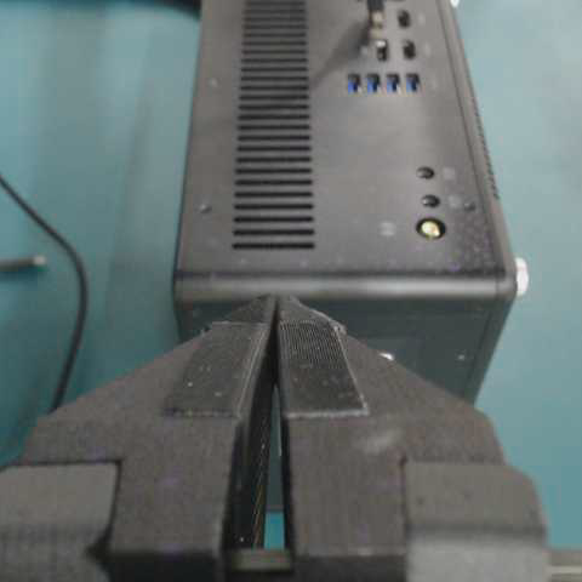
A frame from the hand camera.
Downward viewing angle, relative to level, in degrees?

~53 degrees

